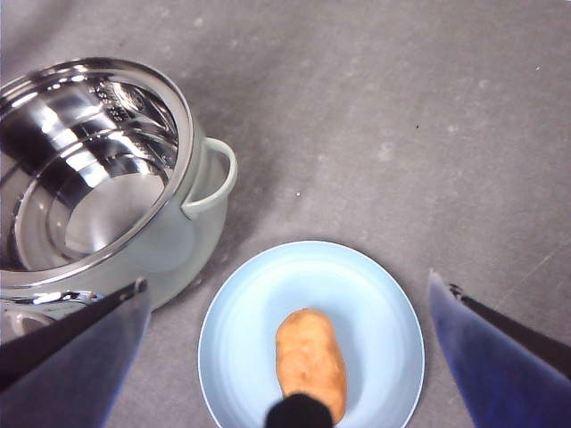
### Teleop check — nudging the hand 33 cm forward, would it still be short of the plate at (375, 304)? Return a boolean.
false

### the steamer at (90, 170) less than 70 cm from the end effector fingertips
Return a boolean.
true

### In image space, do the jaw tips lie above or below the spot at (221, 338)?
above

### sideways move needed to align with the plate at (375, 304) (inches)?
3.1 in to the right

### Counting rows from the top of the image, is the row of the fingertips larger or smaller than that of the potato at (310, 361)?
smaller

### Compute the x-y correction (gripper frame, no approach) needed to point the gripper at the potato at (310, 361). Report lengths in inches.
0.6 in to the right; 6.1 in down

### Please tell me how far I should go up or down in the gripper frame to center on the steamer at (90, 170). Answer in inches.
1.9 in down

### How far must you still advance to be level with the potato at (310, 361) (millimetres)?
142 mm

